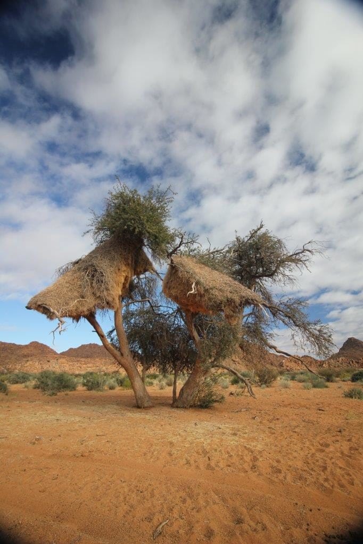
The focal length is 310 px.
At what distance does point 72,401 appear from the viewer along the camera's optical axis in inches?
558

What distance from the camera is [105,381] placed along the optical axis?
77.4 feet

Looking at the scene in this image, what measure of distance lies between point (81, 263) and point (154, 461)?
8.16 metres

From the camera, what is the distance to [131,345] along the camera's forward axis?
45.4 ft

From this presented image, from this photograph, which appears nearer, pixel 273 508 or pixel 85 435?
pixel 273 508

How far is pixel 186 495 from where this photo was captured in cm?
433

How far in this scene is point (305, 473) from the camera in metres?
5.11

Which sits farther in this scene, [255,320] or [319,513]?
[255,320]

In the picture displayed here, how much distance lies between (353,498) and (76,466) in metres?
4.37

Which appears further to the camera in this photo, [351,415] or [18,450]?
[351,415]

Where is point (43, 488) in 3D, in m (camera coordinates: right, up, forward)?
(-2.02, -3.18, 4.52)

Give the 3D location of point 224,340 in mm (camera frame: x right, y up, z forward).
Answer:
(1726, -2755, 12398)

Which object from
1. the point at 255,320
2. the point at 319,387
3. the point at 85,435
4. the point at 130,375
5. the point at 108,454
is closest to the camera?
the point at 108,454

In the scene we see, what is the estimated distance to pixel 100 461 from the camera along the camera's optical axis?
219 inches

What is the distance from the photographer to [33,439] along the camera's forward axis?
698cm

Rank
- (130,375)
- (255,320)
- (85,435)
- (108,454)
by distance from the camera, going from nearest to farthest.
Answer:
(108,454)
(85,435)
(130,375)
(255,320)

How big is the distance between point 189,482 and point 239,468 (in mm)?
1014

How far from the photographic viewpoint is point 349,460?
18.7ft

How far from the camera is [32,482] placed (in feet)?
15.5

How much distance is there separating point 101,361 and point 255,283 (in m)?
45.4

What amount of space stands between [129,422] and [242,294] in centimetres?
528

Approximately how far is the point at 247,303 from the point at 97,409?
22.3 feet

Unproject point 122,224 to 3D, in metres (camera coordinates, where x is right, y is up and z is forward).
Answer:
(-2.30, 1.86, 12.02)
